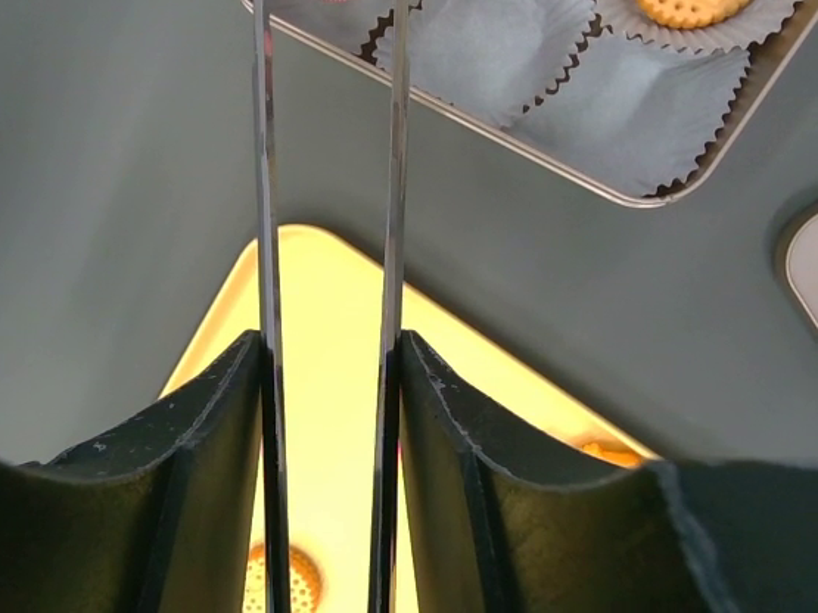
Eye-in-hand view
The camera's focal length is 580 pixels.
> Would it be wrong to say the part of the tray located at (770, 56) is in the left half of the picture?
yes
> If the tray located at (770, 56) were pushed sideways toward the image's nearest edge, would it go right or left?
right
